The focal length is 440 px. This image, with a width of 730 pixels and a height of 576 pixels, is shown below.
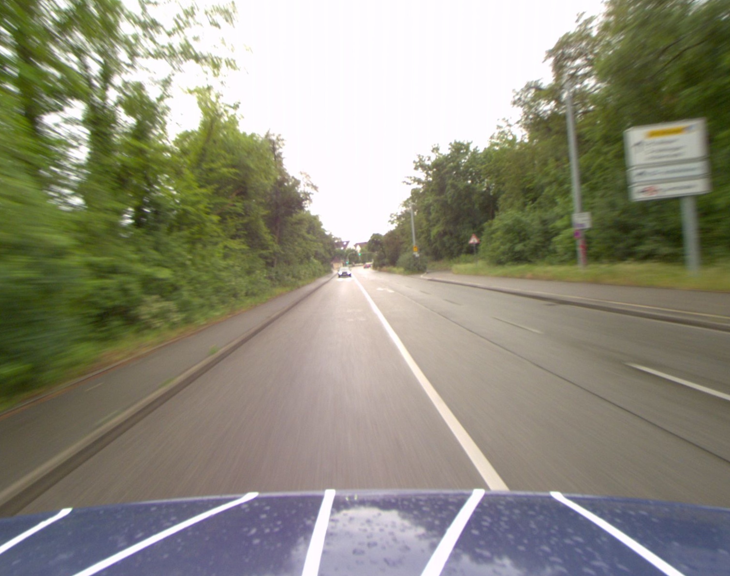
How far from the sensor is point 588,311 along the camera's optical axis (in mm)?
12811

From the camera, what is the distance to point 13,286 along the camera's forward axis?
4.58 metres

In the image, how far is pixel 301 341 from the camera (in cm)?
989

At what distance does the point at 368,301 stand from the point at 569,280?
925cm

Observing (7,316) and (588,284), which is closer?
(7,316)

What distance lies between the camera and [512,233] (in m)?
30.2

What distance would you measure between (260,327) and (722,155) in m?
18.2

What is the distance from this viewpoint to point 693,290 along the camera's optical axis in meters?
13.7

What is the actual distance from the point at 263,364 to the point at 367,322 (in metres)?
5.25

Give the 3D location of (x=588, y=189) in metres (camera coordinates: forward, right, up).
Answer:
(24.66, 11.92, 5.41)

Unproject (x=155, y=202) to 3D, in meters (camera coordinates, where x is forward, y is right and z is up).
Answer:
(13.47, -6.76, 2.75)

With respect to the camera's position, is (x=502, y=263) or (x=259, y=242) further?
(x=502, y=263)

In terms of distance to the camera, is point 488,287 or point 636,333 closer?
point 636,333

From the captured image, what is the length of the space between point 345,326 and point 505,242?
73.9 feet

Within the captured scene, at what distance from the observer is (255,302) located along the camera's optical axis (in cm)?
1762

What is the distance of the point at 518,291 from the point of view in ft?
61.9

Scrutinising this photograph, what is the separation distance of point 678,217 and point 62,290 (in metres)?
19.4

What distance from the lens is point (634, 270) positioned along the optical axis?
16213 millimetres

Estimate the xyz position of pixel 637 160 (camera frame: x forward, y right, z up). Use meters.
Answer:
(14.00, 8.22, 3.92)

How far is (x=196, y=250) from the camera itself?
15840mm

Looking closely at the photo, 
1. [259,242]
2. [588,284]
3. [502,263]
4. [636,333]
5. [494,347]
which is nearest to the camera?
[494,347]

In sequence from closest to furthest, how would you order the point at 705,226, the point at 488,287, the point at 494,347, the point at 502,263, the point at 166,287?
the point at 494,347
the point at 166,287
the point at 705,226
the point at 488,287
the point at 502,263

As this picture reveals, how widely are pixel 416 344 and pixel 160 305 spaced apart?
20.5 feet
